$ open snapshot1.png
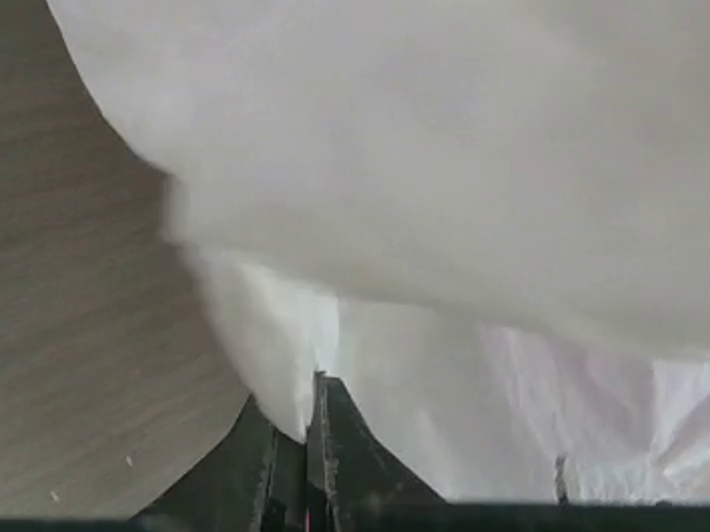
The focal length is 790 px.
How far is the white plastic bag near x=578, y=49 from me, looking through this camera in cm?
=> 22.0
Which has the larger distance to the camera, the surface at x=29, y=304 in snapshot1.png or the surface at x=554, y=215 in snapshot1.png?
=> surface at x=29, y=304 in snapshot1.png
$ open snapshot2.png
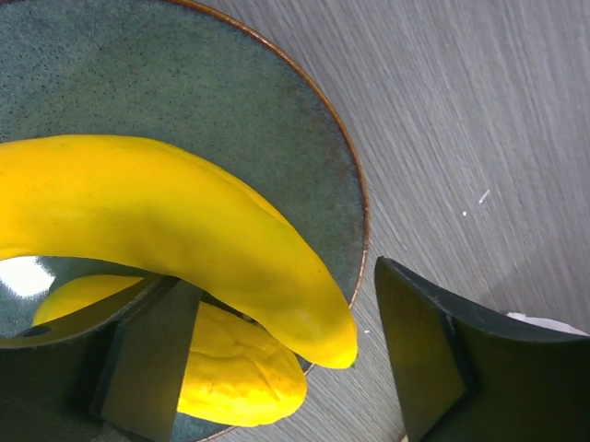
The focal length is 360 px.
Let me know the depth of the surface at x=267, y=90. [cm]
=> 15.2
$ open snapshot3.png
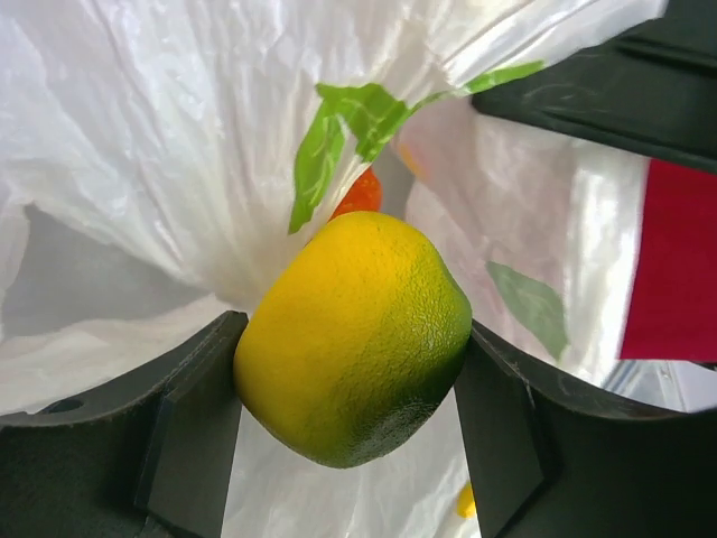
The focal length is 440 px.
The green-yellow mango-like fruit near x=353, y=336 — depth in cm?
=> 10.5
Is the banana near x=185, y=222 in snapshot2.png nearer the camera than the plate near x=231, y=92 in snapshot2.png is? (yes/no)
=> yes
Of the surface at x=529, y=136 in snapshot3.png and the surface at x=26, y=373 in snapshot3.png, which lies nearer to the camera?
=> surface at x=529, y=136 in snapshot3.png
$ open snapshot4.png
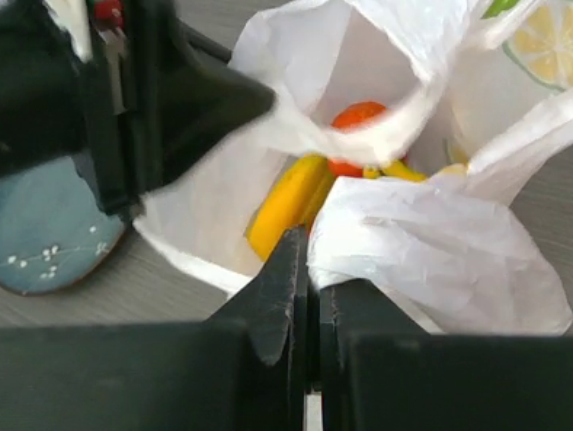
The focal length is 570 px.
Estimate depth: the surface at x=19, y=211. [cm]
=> 65.1
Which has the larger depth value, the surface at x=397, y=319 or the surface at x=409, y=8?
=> surface at x=409, y=8
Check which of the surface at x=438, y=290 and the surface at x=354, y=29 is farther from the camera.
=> surface at x=354, y=29
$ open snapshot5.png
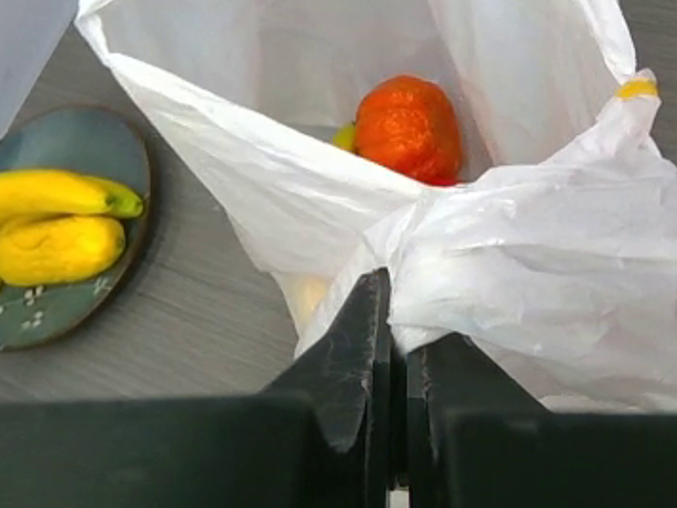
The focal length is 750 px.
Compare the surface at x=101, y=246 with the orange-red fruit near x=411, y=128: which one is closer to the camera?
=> orange-red fruit near x=411, y=128
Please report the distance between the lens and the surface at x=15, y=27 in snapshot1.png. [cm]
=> 32.5
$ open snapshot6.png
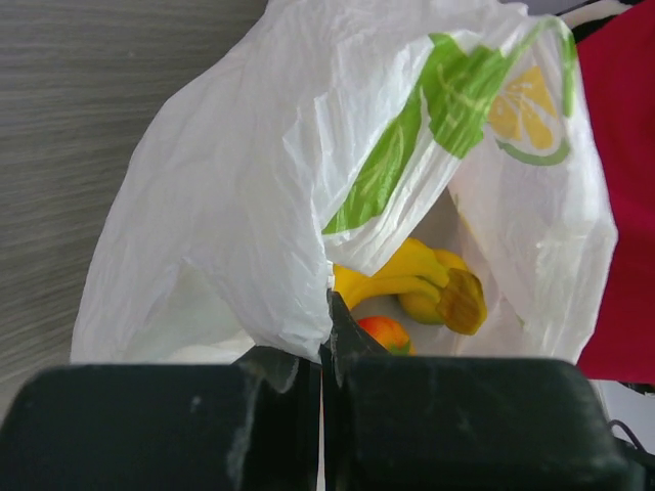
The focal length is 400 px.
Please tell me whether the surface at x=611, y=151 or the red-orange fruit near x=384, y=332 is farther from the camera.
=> surface at x=611, y=151
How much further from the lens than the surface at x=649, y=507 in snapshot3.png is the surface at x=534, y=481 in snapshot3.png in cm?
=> 2.4
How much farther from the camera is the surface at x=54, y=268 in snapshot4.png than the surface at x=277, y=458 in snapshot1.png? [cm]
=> 49.9
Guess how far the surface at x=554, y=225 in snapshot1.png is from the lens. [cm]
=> 22.8
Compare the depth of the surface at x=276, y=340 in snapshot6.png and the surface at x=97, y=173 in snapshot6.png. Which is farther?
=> surface at x=97, y=173 in snapshot6.png
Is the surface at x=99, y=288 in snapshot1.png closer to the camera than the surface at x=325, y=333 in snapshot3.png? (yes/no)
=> no
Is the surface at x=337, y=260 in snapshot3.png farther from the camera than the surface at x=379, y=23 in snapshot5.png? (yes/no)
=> no
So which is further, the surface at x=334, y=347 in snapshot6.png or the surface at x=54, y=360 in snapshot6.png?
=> surface at x=54, y=360 in snapshot6.png
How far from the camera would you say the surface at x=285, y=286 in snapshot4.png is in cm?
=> 10.5
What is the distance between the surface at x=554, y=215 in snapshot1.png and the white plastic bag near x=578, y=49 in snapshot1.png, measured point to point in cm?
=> 4.6
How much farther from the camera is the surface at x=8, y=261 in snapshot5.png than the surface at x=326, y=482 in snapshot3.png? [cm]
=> 28.2
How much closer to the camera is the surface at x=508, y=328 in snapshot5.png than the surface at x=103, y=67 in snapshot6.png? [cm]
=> 14.3
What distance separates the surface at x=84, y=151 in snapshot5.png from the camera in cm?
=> 64.2
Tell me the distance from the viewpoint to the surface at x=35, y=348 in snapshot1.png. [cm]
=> 29.8
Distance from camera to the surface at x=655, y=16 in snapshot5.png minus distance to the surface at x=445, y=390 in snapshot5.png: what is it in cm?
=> 38.5
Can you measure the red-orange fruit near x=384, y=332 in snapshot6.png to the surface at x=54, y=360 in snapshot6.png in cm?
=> 21.5
